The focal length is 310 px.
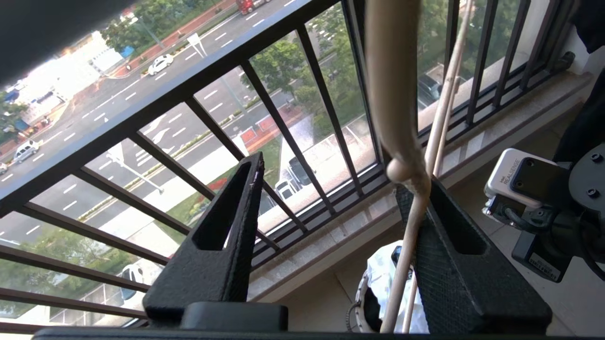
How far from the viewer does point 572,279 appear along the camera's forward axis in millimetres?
1221

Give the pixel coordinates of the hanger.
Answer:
[416,212]

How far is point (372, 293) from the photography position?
957 mm
